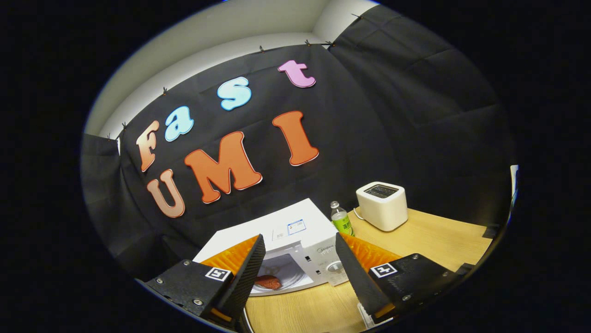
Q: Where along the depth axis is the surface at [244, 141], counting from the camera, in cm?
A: Roughly 67.4 cm from the viewpoint.
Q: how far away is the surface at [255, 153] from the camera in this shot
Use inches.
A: 27.3 in, roughly.
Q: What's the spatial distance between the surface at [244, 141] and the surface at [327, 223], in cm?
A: My estimate is 57.8 cm.
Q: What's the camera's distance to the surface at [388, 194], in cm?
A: The camera is 43.8 cm from the surface at [388, 194].
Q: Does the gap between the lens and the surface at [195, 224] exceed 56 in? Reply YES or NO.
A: NO.
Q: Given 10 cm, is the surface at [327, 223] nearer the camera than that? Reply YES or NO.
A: NO.
